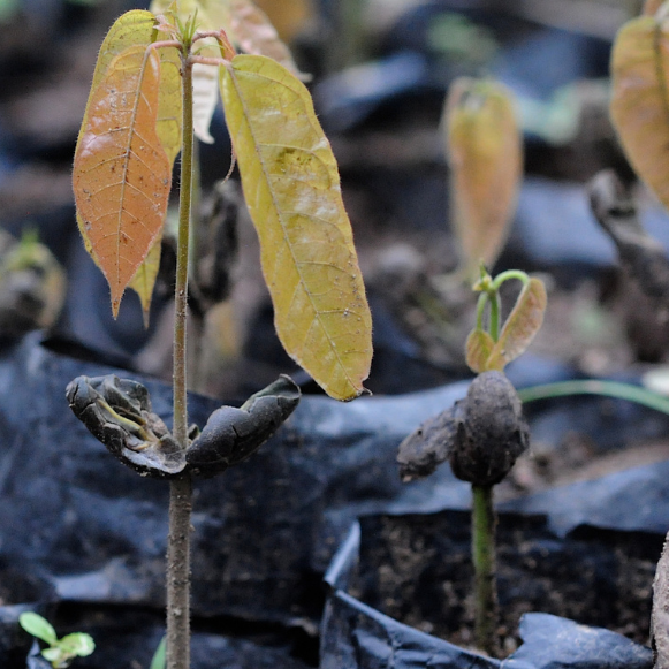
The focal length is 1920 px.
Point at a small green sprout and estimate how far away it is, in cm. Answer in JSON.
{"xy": [55, 643], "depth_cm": 56.8}
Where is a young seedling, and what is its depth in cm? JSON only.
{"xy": [286, 218], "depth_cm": 48.8}
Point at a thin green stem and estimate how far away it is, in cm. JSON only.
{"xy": [180, 434], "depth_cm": 51.5}
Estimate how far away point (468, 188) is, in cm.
64.9
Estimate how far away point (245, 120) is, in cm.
48.5
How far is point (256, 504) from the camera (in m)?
0.600
